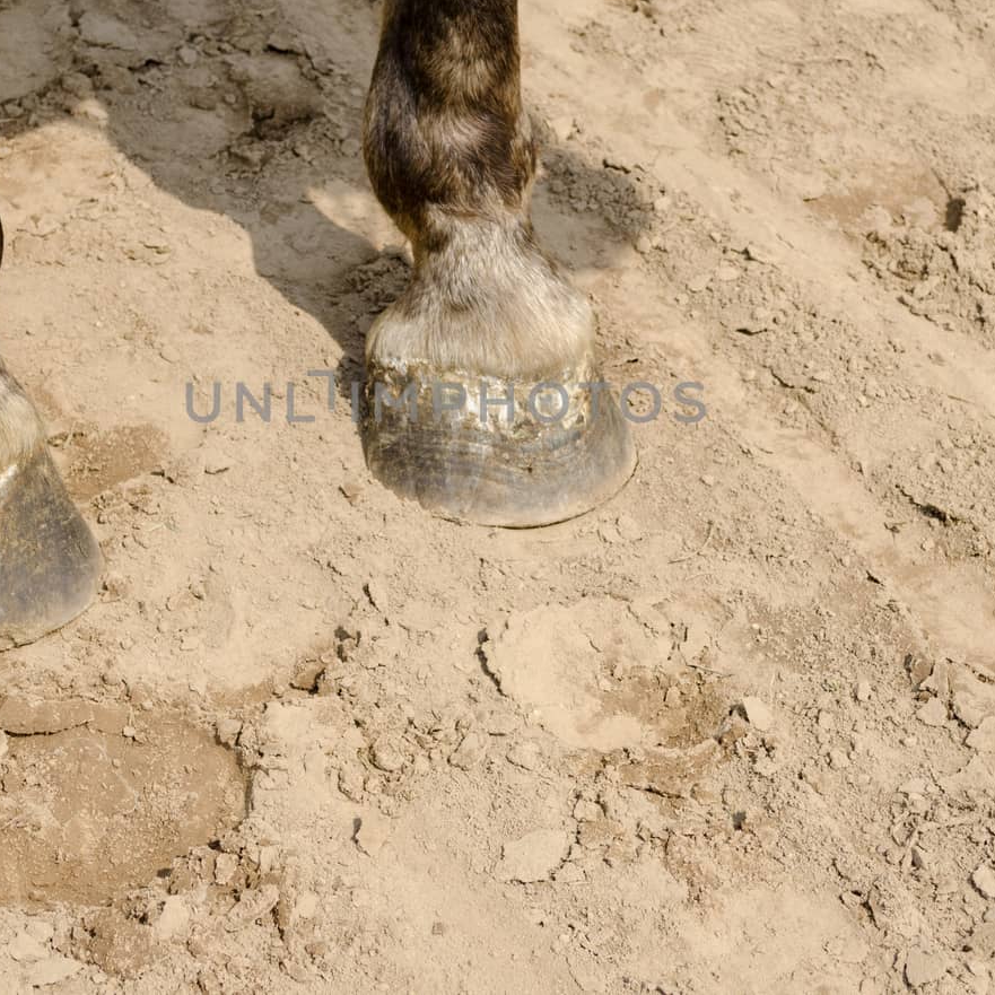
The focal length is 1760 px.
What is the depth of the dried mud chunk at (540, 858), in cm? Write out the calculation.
Edge pixels: (502, 852), (569, 852)
Real size ≈ 9.3 cm
Size in the image = 569 − 502 = 67 px
Distance from the camera = focal length × real size / size in the image = 1760 × 9.3 / 67 = 244.3 cm
